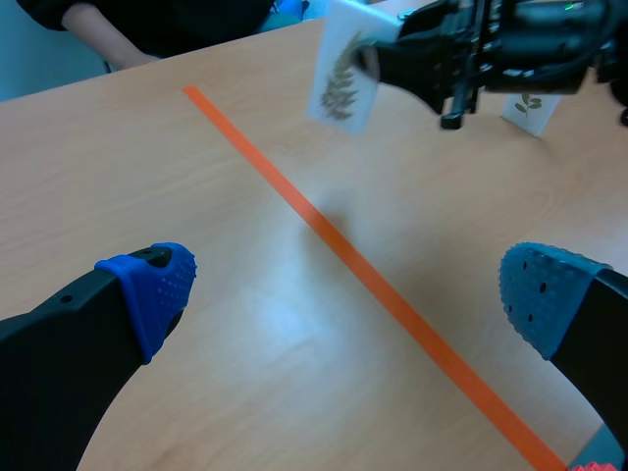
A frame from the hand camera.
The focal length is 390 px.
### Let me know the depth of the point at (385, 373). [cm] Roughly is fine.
30 centimeters

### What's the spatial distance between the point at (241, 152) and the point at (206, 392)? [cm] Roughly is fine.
27 centimeters

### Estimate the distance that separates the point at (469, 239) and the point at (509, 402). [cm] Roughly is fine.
15 centimeters

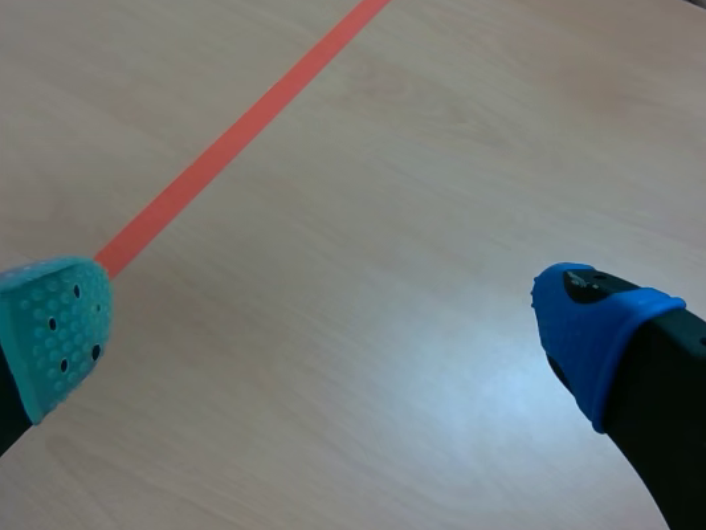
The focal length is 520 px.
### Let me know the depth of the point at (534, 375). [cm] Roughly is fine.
31 centimeters

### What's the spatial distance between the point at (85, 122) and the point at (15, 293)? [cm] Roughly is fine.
33 centimeters

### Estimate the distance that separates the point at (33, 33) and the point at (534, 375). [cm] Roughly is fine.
45 centimeters

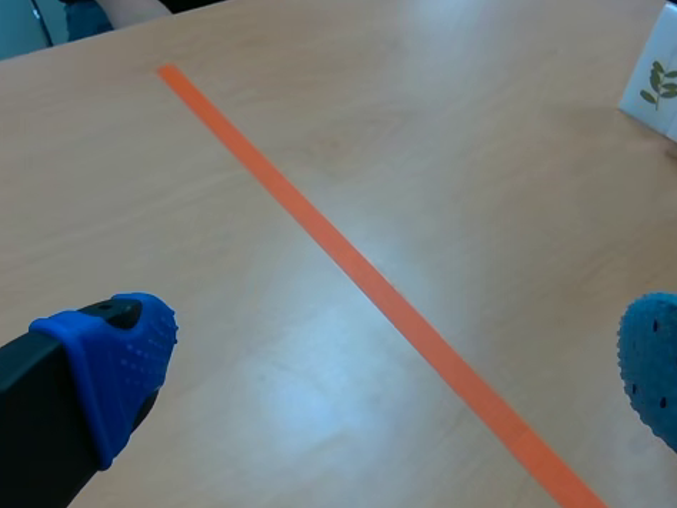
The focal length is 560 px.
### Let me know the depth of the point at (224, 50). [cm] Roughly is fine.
55 centimeters

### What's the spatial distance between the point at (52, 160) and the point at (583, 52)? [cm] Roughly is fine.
50 centimeters

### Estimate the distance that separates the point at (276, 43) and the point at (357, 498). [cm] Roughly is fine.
43 centimeters

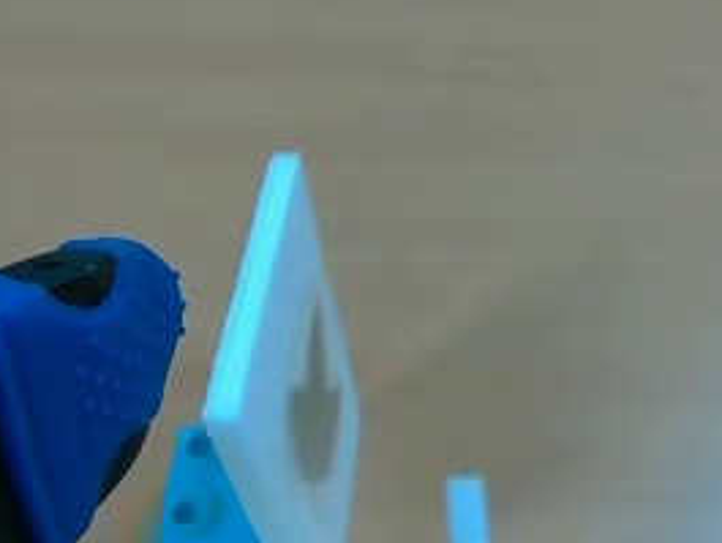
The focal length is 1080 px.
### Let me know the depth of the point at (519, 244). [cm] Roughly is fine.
30 centimeters

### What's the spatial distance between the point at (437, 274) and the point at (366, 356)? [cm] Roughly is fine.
3 centimeters

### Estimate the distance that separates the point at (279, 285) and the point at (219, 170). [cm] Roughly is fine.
15 centimeters

